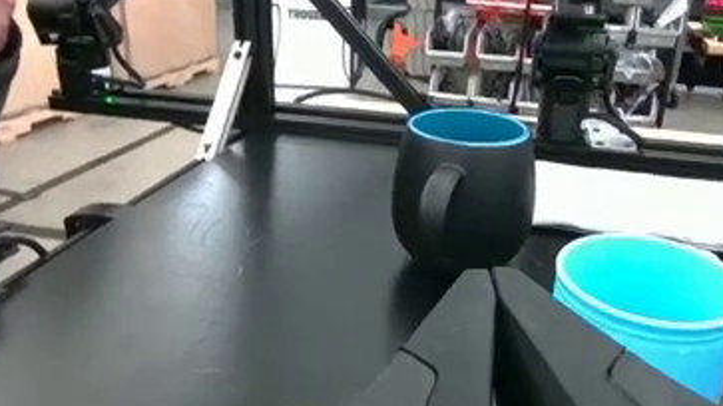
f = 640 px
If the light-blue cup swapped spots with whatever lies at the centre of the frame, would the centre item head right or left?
right
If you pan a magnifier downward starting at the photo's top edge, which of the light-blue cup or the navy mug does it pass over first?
the navy mug
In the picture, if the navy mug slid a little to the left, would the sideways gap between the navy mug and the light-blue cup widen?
yes
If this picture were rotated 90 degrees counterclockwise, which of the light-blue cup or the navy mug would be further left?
the navy mug
